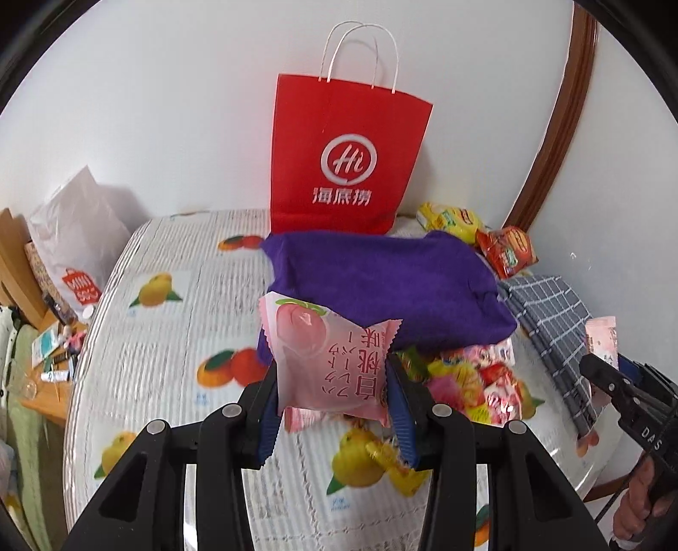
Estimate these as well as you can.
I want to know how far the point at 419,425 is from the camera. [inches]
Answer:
2.6
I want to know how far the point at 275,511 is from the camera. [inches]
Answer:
6.2
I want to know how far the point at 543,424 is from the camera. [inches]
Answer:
9.5
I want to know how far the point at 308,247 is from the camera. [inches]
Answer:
16.0
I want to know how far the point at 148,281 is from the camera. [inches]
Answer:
12.9
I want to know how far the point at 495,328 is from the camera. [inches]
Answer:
12.6
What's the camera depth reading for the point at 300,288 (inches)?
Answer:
14.1
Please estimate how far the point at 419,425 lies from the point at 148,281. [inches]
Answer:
16.2
